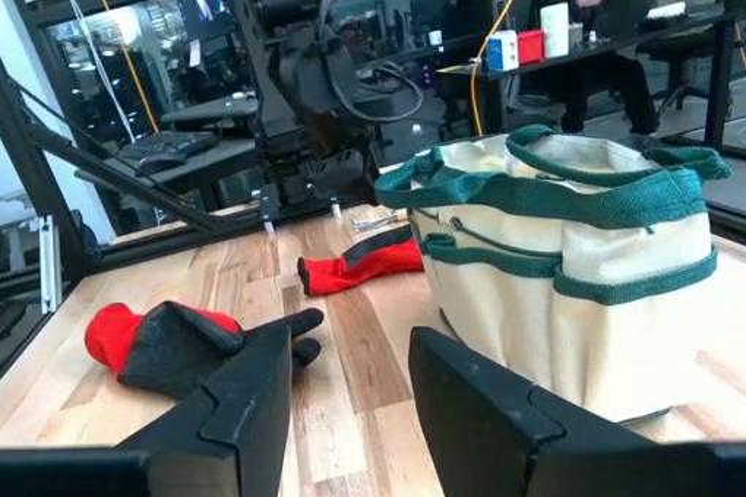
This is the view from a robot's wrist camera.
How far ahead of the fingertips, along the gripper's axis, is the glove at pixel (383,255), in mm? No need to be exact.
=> 378 mm
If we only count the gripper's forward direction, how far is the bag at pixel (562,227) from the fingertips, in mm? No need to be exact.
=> 121 mm
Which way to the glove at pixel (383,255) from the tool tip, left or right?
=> Right
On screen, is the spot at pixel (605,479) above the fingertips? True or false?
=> False
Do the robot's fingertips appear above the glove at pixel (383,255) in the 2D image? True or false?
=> False
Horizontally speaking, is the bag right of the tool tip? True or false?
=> True
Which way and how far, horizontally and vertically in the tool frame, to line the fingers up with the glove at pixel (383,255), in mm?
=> 67 mm right and 113 mm down
